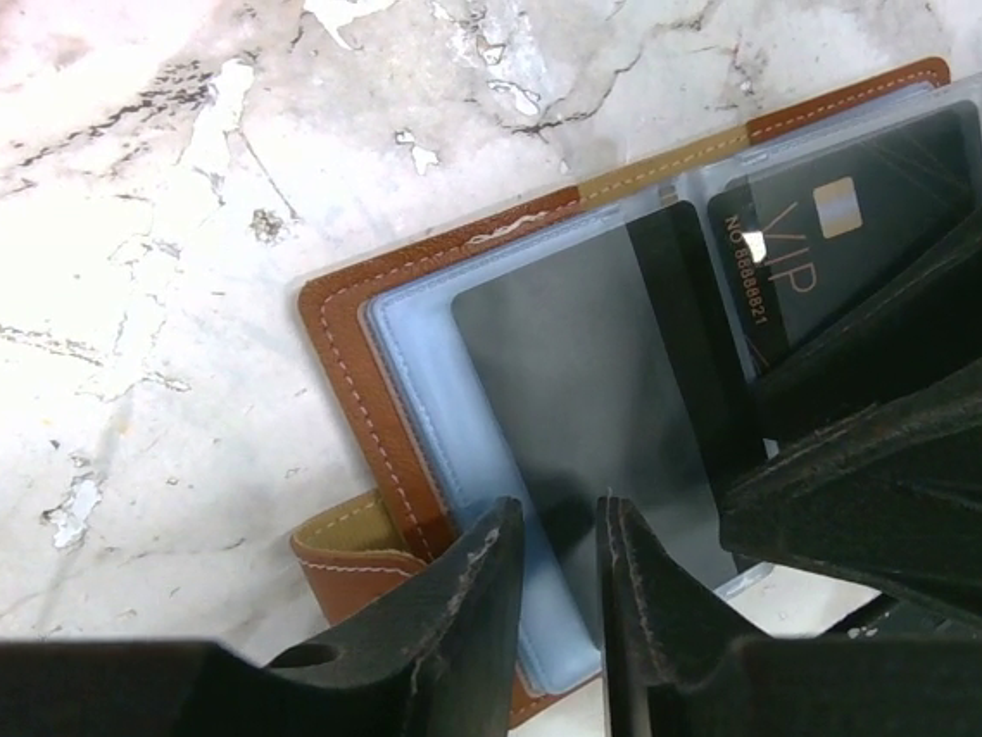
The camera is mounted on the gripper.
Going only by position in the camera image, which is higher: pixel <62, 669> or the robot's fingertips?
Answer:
The robot's fingertips.
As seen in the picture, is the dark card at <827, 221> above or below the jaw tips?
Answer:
Above.
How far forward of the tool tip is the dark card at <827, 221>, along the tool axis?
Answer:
About 5.5 centimeters.
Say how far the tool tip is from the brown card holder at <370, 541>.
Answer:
About 3.8 centimeters.
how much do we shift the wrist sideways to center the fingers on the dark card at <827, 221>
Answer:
5.7 centimeters right.
